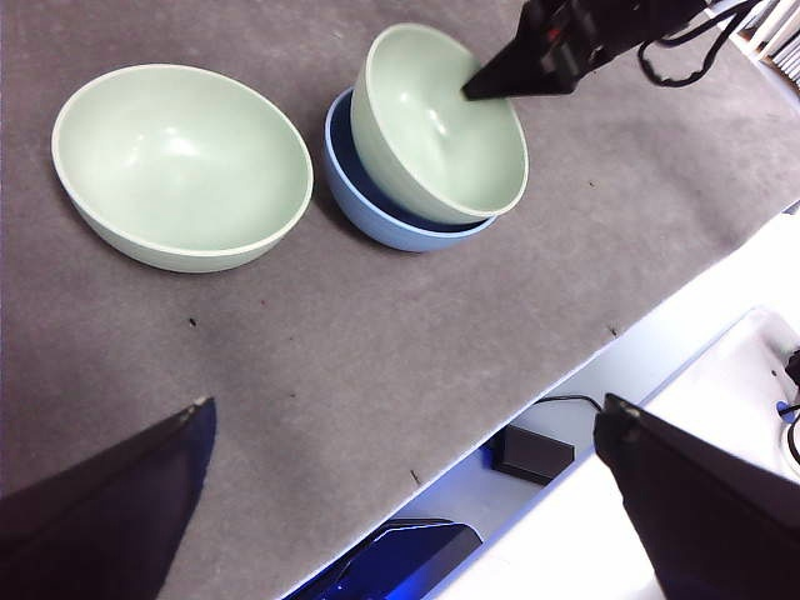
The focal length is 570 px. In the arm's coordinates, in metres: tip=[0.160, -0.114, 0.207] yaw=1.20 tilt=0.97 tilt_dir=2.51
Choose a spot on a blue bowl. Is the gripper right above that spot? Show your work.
Blue bowl: at (368, 206)
Going straight down, the gripper lands at: (266, 565)
Error right in the picture ≈ 0.028 m
Error up in the picture ≈ 0.201 m
Picture right, in the arm's axes = (cos(yaw), sin(yaw)) = (cos(1.20), sin(1.20)) = (0.362, 0.932)
Picture up, in the arm's axes = (-sin(yaw), cos(yaw)) = (-0.932, 0.362)
Move = error right × picture right + error up × picture up = 0.028 × (0.362, 0.932) + 0.201 × (-0.932, 0.362) = (-0.177, 0.099) m
Target = tip + move = (0.160, -0.114) + (-0.177, 0.099) = (-0.017, -0.015) m
Length of the move = √((-0.177)² + 0.099²) = 0.203 m
Lined up (within 0.02 m)? 0.203 ≥ 0.02, so no
